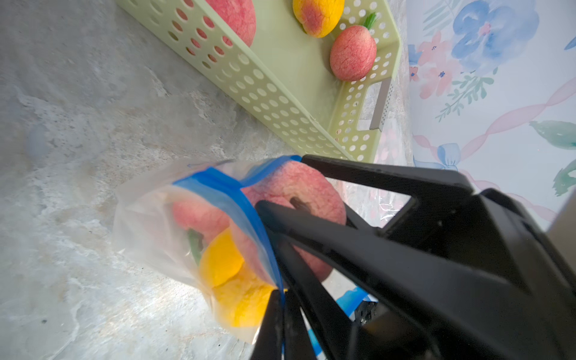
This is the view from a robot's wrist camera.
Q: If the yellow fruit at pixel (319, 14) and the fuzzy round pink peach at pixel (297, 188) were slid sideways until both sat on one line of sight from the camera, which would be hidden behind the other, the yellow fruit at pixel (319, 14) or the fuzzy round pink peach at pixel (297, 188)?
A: the yellow fruit
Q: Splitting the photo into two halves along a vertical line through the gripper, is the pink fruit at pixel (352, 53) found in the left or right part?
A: right
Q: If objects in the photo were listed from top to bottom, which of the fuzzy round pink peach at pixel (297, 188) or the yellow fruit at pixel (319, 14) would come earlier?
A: the yellow fruit
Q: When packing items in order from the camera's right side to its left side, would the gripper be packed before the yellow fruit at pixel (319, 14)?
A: no
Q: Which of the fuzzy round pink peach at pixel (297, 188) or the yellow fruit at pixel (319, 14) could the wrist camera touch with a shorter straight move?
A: the fuzzy round pink peach
